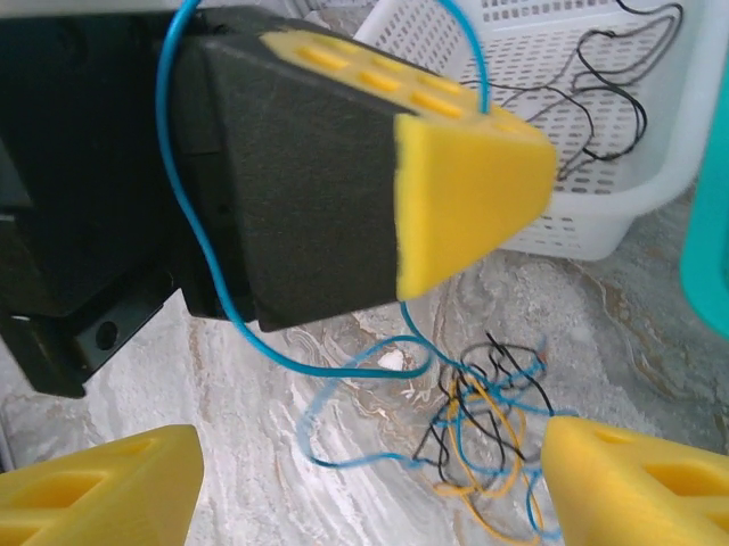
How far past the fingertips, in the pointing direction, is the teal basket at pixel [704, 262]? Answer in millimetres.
approx. 87 millimetres

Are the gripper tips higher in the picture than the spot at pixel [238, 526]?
yes

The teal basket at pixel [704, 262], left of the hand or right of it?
right

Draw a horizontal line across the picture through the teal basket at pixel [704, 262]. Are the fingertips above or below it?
below

